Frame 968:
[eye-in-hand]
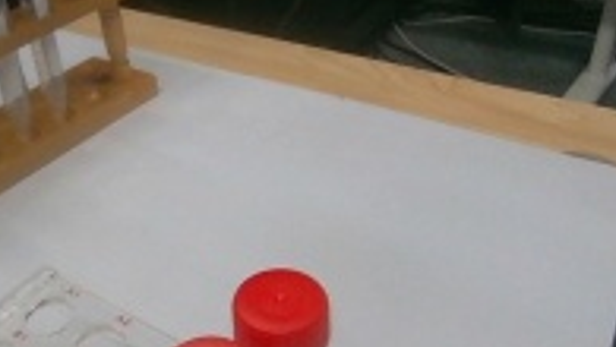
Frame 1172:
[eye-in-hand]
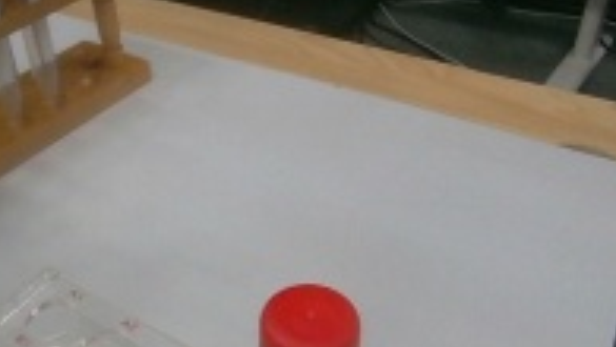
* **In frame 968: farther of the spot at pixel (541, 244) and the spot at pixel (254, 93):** spot at pixel (254, 93)
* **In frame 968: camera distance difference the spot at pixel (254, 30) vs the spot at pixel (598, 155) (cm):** 129.4
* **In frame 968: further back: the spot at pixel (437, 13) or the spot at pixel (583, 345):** spot at pixel (437, 13)
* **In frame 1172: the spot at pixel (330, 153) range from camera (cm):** 40.7
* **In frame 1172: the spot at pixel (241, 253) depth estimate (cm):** 33.8
